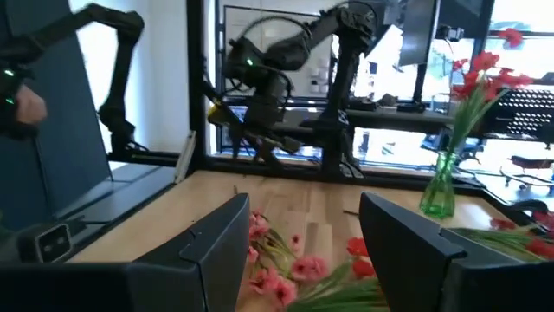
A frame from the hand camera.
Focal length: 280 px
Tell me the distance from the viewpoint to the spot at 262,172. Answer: The depth is 746 millimeters.
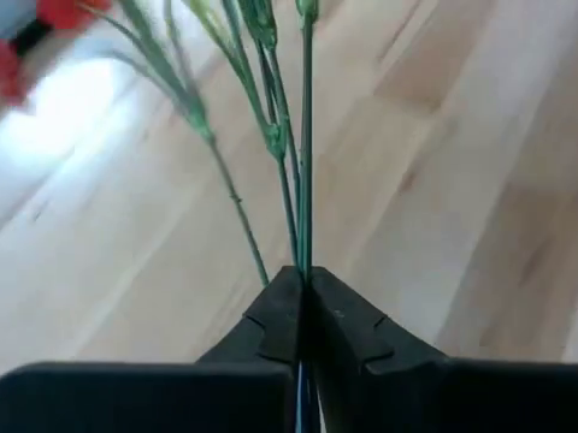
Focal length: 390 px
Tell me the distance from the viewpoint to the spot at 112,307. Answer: The depth is 178 millimeters.
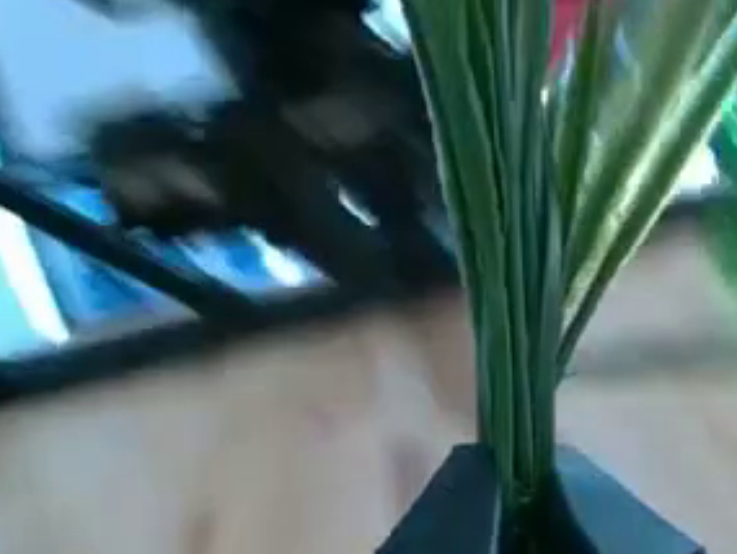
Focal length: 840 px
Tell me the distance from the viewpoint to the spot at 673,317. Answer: The depth is 503 millimeters.
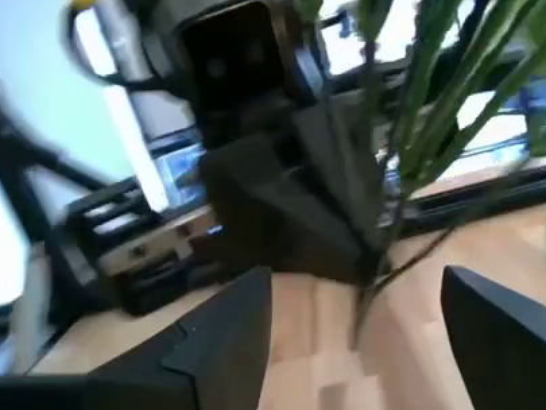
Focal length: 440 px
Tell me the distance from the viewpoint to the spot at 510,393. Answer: The depth is 71 millimeters.
